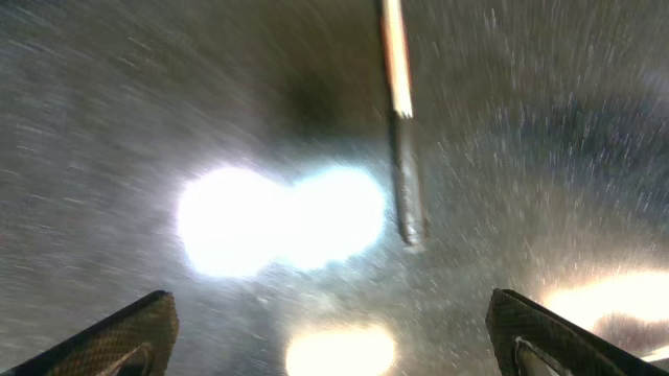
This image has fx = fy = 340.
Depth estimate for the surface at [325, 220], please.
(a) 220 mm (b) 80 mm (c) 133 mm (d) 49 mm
a
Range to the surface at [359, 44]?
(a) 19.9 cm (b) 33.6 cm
a
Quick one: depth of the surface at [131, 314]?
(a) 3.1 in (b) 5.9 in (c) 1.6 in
a
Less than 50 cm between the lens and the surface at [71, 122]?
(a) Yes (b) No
a
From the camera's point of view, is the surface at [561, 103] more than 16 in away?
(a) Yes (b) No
b
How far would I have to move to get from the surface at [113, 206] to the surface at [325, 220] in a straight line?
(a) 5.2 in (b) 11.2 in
a
